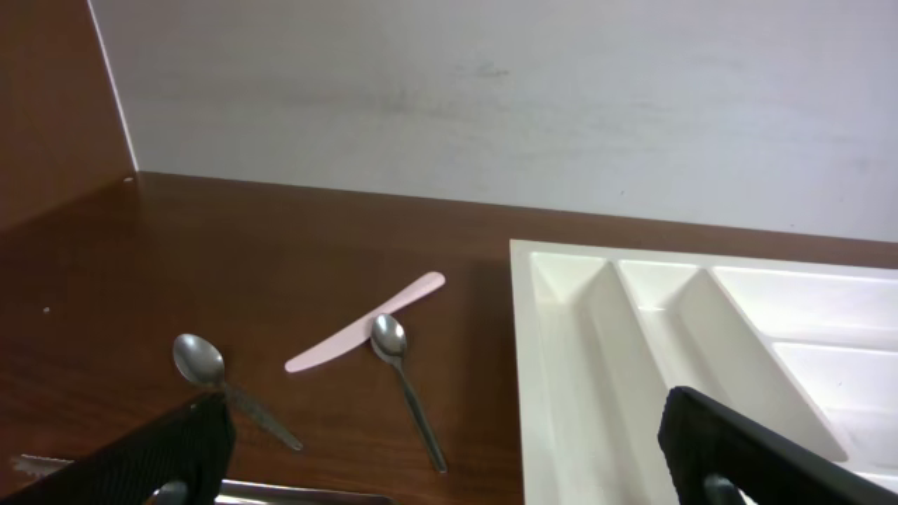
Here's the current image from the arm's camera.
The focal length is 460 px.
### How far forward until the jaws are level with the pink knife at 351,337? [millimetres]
231 mm

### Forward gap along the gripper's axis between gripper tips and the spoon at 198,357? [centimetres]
18.4 cm

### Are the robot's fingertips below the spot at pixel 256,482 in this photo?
no

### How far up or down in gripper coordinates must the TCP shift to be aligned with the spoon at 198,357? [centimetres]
down 13.4 cm

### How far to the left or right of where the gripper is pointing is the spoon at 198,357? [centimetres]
left 17.8 cm

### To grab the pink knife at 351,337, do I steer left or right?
left

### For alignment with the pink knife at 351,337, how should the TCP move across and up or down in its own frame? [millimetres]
left 81 mm, down 151 mm

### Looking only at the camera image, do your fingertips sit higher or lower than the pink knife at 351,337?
lower

